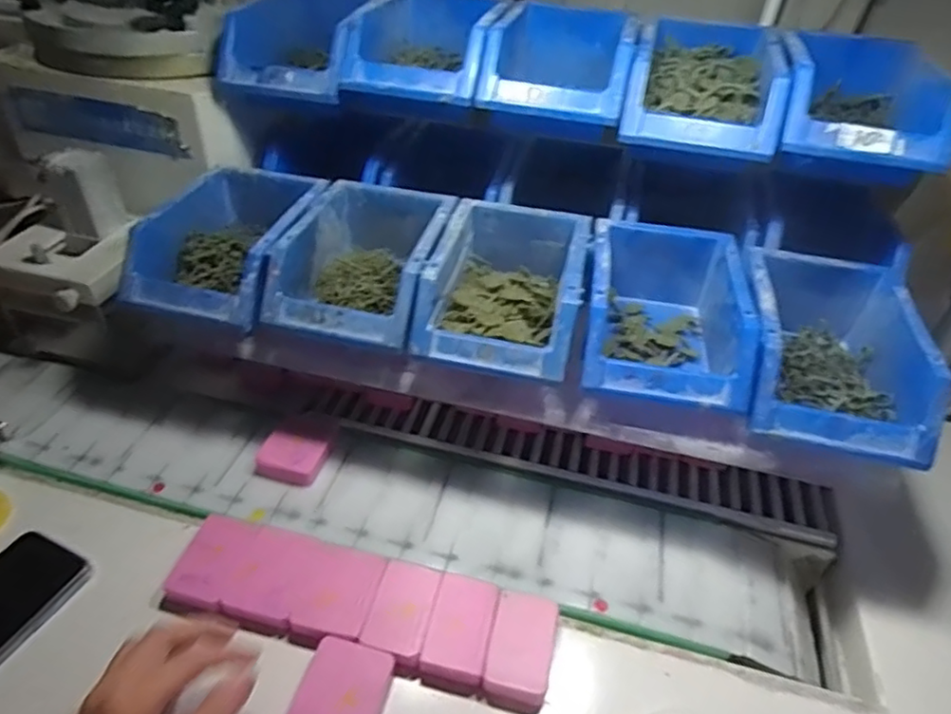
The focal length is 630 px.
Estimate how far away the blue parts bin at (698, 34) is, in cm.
57.4
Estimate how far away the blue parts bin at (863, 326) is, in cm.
49.1
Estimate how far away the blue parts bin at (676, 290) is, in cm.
52.3
